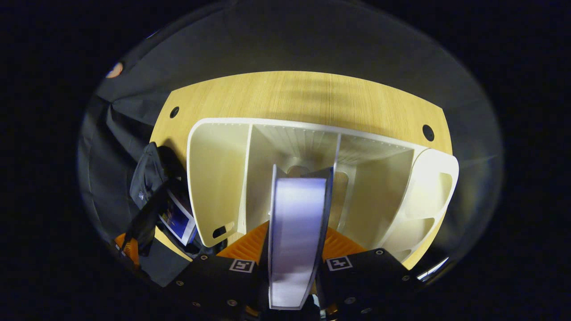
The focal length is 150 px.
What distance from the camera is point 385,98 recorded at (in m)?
0.275

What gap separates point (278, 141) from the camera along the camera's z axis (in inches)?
7.05

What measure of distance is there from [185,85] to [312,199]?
634 millimetres

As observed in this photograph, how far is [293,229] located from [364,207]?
168 millimetres

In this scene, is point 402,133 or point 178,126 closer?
point 402,133

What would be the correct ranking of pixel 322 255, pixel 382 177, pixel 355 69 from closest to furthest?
pixel 322 255 → pixel 382 177 → pixel 355 69

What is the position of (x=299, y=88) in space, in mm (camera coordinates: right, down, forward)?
(33, -220, 315)

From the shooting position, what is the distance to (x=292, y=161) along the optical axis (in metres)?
0.285

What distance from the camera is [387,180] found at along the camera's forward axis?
0.472 feet

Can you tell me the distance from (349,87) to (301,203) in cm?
36.1

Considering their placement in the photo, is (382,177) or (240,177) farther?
(240,177)

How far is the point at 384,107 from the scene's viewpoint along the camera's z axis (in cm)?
27.5

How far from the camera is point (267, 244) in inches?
3.82

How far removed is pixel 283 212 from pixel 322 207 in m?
0.026

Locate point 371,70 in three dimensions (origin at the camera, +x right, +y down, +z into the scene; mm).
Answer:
(206, -257, 224)

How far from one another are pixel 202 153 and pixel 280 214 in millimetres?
150

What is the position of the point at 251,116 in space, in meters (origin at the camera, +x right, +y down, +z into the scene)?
(-0.083, -0.132, 0.324)

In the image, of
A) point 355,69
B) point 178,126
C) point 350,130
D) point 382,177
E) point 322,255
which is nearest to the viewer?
point 322,255

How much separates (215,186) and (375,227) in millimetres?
254

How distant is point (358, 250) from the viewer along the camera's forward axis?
0.078 meters

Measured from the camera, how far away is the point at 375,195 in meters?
0.173

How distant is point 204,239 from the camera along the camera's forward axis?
183mm

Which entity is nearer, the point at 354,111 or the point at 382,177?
the point at 382,177
